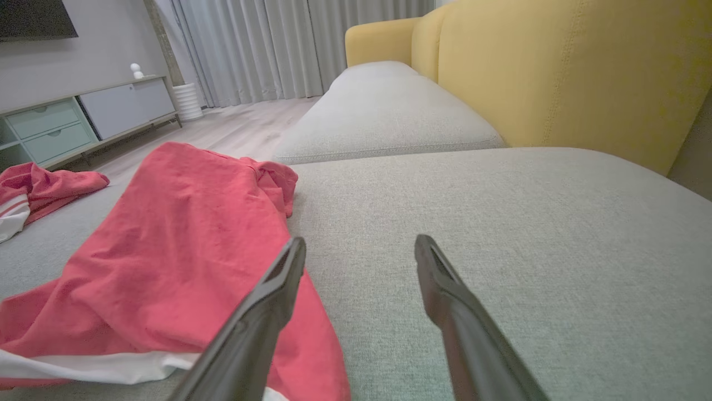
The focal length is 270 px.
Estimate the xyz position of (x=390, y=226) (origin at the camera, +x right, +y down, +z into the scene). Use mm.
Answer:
(32, 3, 262)

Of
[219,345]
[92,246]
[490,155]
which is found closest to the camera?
[219,345]

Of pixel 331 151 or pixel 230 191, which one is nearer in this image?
pixel 230 191

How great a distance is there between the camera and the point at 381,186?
0.33 metres

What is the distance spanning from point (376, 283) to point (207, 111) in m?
4.09

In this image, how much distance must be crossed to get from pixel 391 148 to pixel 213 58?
12.801 feet

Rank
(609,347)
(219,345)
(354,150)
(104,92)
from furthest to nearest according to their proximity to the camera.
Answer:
(104,92)
(354,150)
(609,347)
(219,345)

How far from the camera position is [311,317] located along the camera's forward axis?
0.16m

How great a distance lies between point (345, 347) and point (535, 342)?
11.6 cm

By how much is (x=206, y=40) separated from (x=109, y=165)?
2258 mm

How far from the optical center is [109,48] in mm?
2341

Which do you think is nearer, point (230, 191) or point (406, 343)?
point (406, 343)

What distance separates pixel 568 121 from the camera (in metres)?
0.51

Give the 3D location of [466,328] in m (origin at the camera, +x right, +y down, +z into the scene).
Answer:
(0.028, 0.026, 0.068)

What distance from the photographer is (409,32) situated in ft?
7.84

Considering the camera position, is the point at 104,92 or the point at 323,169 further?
the point at 104,92

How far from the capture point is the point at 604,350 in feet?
0.51

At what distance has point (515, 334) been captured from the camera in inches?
6.61

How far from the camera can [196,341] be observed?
163mm

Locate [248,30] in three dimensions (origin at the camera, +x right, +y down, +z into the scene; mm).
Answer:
(-1299, -2319, 3248)

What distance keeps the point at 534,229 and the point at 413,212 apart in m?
0.11

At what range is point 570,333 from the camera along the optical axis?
164mm

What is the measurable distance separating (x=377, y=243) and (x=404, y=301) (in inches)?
2.52
